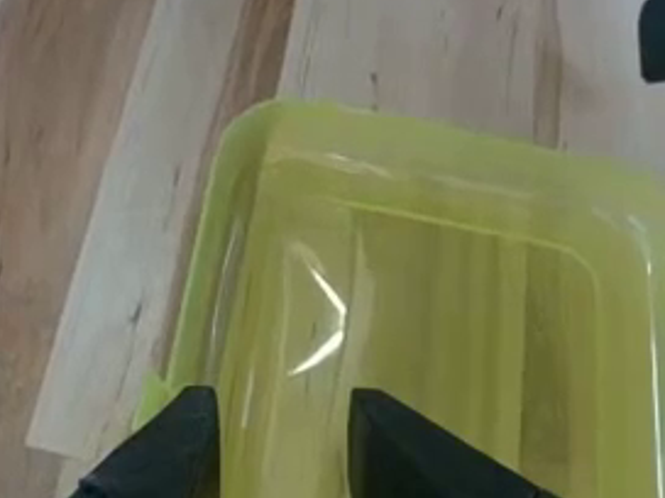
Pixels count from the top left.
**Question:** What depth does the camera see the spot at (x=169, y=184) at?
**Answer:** 230 mm.

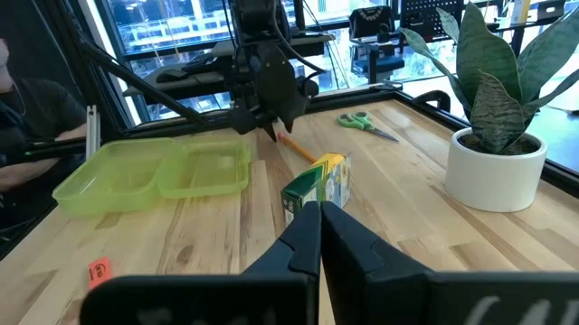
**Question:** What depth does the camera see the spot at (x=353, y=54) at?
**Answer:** 3427 mm.

